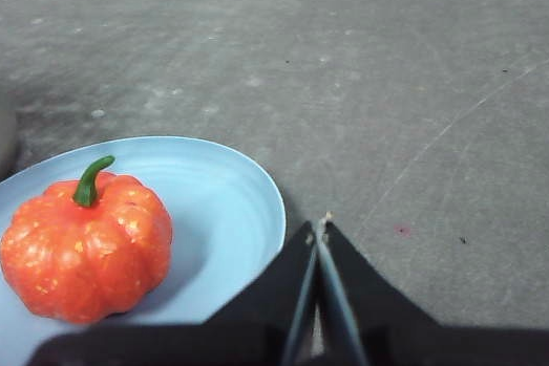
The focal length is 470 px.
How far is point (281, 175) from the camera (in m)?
0.349
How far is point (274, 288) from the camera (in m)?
0.090
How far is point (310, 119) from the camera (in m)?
0.414
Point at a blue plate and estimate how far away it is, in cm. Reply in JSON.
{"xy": [222, 200], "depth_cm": 32.0}
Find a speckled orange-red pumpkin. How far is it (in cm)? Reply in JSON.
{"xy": [80, 263], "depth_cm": 21.8}
